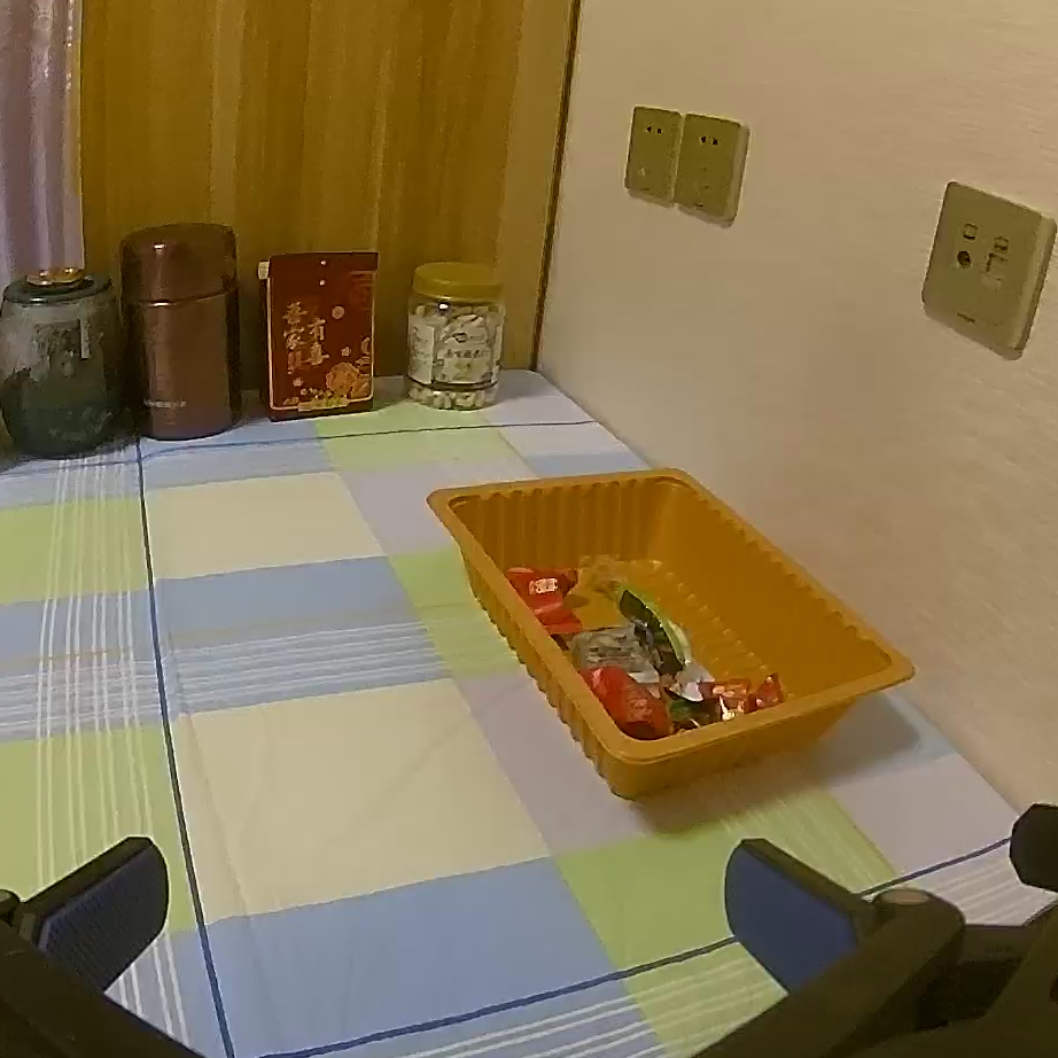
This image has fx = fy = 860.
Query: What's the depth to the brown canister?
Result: 69.8 centimeters
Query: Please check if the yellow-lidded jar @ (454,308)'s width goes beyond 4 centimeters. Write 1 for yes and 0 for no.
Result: 1
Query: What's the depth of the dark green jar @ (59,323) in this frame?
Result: 66.2 centimeters
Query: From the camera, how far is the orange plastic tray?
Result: 56.4 centimeters
